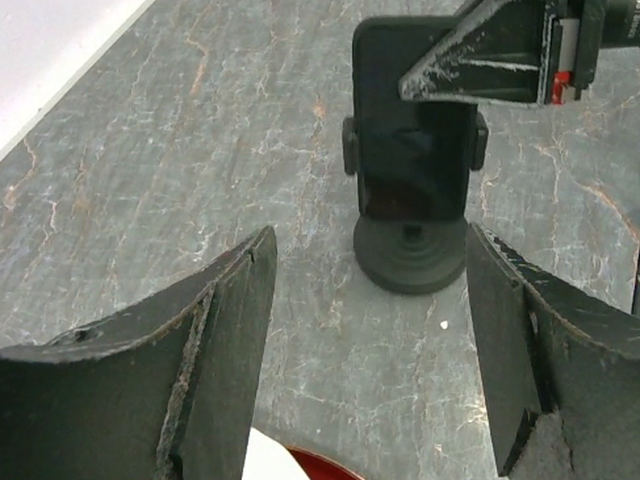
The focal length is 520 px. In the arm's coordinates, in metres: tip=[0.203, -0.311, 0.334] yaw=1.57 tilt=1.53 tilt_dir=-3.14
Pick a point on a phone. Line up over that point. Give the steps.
Phone: at (414, 145)
Where the gripper would land: (419, 442)
Gap right in the picture ≈ 0.013 m
Gap up in the picture ≈ 0.133 m
Picture right, in the arm's axes = (cos(yaw), sin(yaw)) = (cos(1.57), sin(1.57)) = (0.001, 1.000)
Picture up, in the arm's axes = (-sin(yaw), cos(yaw)) = (-1.000, 0.001)
Move = gap right × picture right + gap up × picture up = 0.013 × (0.001, 1.000) + 0.133 × (-1.000, 0.001) = (-0.133, 0.013) m
New position = tip + move = (0.203, -0.311) + (-0.133, 0.013) = (0.070, -0.298) m
Distance to move = √((-0.133)² + 0.013²) = 0.134 m
Lined up before the move (within 0.02 m)? 0.134 ≥ 0.02, so no
